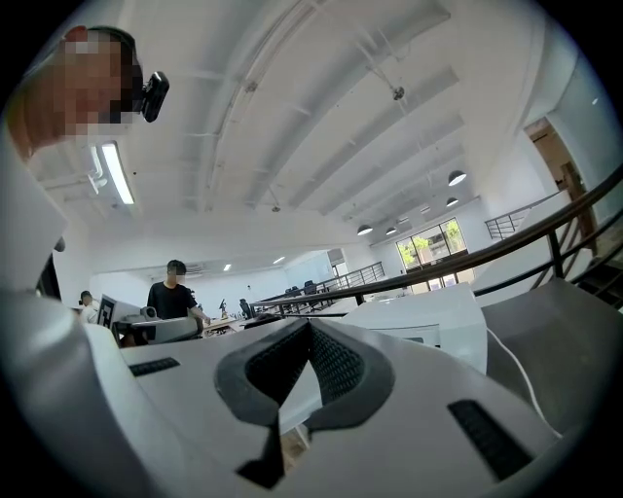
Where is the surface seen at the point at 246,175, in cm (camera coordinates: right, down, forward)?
(-146.8, -168.7, 304.8)

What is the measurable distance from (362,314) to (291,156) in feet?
10.20

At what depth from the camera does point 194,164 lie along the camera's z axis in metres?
2.07

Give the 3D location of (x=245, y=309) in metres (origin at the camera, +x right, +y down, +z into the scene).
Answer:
(-2.245, 2.146, 4.675)

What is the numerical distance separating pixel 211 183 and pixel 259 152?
3.772 ft

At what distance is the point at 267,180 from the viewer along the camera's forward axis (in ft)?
10.98

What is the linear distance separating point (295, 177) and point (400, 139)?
299.8 centimetres

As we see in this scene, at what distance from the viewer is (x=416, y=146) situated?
124.57 inches

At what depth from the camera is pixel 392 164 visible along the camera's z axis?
3.72 metres

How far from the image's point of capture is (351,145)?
10.000 ft

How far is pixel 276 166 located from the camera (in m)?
3.01

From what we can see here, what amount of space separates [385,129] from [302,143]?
1906mm

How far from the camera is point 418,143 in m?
3.06

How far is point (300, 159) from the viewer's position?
3103 mm

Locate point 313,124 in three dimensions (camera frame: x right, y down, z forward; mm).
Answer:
(65, -2182, 2125)

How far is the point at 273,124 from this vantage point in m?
2.09
